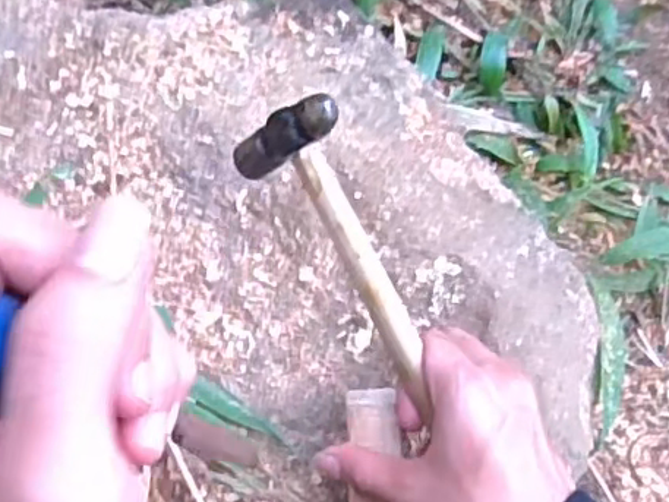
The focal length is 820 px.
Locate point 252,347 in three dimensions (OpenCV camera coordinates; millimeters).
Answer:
(-44, 54, 445)

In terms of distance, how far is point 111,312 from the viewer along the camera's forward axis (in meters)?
0.174

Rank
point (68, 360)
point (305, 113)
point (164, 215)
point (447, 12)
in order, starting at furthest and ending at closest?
point (447, 12) > point (164, 215) > point (305, 113) > point (68, 360)

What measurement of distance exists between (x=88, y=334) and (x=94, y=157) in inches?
11.59

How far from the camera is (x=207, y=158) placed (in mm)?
447

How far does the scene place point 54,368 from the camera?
0.167 m

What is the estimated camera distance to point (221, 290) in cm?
44.9

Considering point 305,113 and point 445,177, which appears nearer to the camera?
point 305,113

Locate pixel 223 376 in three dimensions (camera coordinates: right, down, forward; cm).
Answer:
(-5.9, 6.9, 44.4)

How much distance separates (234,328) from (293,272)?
4.3cm

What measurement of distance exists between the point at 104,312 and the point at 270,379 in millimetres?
275

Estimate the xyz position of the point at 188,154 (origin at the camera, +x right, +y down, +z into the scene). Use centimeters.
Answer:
(-7.4, -4.7, 44.7)

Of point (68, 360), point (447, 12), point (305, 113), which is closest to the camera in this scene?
point (68, 360)

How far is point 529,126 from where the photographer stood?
0.680 meters

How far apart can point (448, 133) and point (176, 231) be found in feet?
0.536

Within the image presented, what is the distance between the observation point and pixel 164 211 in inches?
17.72

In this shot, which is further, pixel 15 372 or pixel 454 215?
pixel 454 215

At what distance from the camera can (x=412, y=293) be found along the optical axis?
0.441m

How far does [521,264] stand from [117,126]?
23.2cm

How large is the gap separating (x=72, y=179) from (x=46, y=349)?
0.967 feet

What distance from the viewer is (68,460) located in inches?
6.60

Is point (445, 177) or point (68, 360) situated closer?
point (68, 360)

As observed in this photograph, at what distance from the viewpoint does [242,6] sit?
1.545 ft
